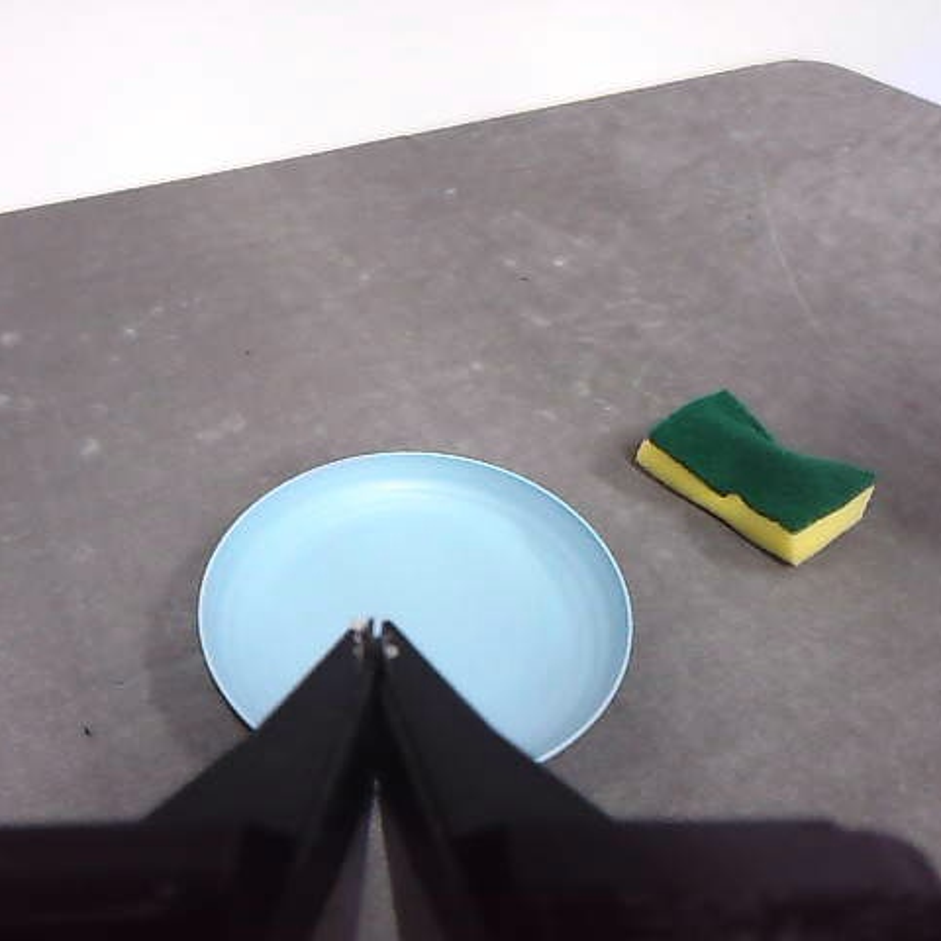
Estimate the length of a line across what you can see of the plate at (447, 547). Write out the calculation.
True size ≈ 20.0 cm
Edge pixels: (206, 572), (631, 624)
Size in pixels = √((631 - 206)² + (624 - 572)²) = 428 px
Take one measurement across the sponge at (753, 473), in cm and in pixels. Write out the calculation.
True size ≈ 5.2 cm
Edge pixels: (727, 522), (774, 438)
Size in pixels = √((774 - 727)² + (522 - 438)²) = 96 px
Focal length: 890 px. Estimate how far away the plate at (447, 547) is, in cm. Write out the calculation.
Distance from the camera = focal length · true size / size in pixels = 890 · 20.0 / 428 = 41.6 cm
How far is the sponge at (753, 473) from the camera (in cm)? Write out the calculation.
Distance from the camera = focal length · true size / size in pixels = 890 · 5.2 / 96 = 48.2 cm
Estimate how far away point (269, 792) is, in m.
0.083
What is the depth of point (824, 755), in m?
0.382
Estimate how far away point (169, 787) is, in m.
0.370
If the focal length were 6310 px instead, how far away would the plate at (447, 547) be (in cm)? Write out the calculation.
Distance from the camera = focal length · true size / size in pixels = 6310 · 20.0 / 428 = 294.9 cm
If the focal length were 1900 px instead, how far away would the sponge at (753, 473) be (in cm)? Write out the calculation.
Distance from the camera = focal length · true size / size in pixels = 1900 · 5.2 / 96 = 102.9 cm
